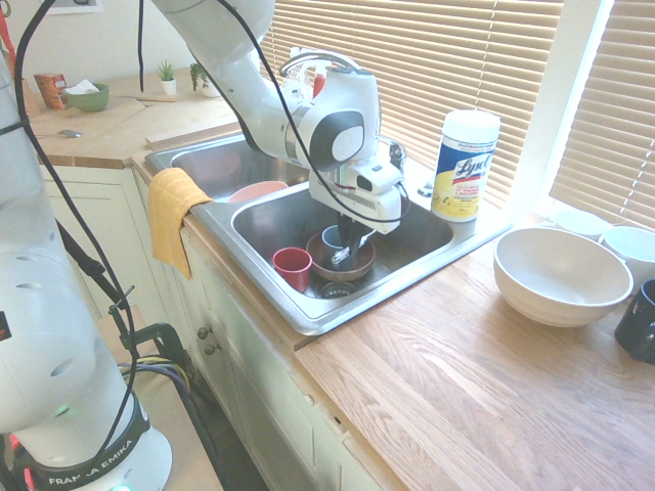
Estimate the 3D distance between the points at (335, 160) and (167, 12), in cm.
26.8
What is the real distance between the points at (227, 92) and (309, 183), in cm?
27.3
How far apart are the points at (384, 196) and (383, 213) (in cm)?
2.7
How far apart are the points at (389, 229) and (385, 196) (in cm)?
6.0
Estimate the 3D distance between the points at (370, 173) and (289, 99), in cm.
17.0
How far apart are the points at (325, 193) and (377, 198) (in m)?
0.136
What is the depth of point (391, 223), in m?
0.679
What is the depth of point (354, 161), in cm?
64.7
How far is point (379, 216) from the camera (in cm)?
67.4
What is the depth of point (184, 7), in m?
0.363
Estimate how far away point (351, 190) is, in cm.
69.2
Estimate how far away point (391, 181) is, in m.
0.650
